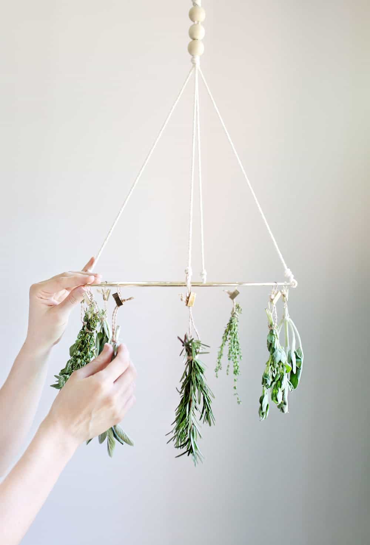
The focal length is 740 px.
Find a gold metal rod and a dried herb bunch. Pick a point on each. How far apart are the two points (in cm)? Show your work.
Gold metal rod: at (184, 283), depth: about 102.8 cm
Dried herb bunch: at (191, 401), depth: about 104.9 cm
Gap across the image: about 16.9 cm
Depth gap = 104.9 - 102.8 = 2.1 cm
Straight-line distance = sqrt(gap across the image^2 + depth gap^2) = sqrt(16.9^2 + 2.1^2) = 17.0 cm
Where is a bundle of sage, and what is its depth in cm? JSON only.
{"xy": [99, 348], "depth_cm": 109.0}
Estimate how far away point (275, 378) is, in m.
1.079
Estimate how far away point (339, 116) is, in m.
1.482
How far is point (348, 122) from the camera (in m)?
1.477
